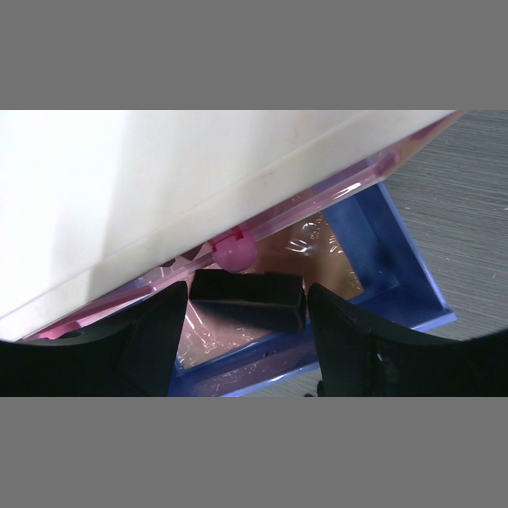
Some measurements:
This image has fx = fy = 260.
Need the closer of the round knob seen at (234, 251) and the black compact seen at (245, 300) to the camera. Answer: round knob
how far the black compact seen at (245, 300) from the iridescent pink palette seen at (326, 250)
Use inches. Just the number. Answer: 4
